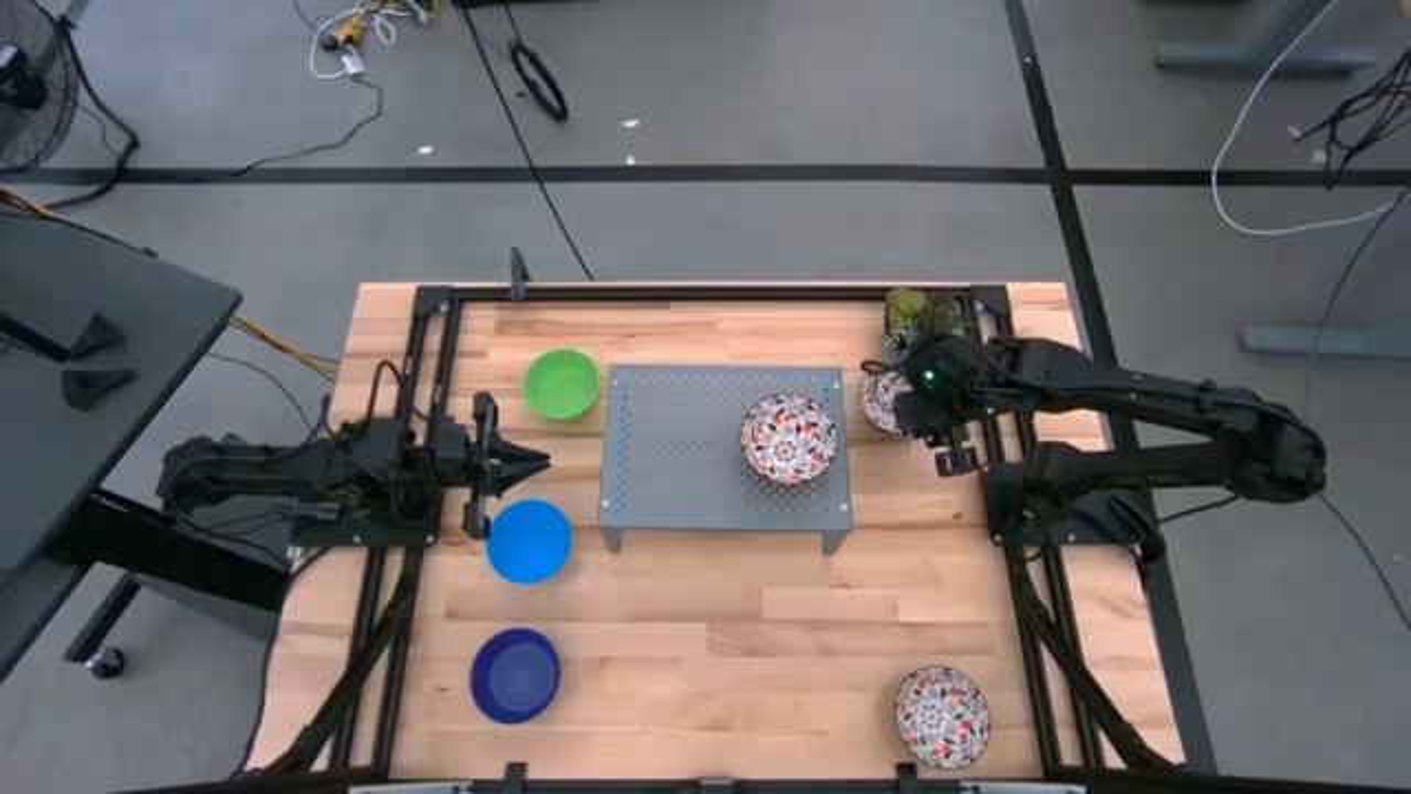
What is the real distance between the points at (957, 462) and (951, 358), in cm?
17.1
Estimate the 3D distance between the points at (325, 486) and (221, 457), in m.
0.141
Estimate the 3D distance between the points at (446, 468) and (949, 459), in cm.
61.8
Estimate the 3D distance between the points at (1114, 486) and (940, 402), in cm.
23.2
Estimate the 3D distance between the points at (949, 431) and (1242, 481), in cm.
30.9
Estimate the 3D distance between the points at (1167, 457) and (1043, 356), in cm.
20.6
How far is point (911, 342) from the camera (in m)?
0.922
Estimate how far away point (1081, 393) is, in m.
0.730
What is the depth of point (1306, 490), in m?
0.689
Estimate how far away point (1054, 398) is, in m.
0.740
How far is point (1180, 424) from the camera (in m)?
0.704
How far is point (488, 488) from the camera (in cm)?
84.3
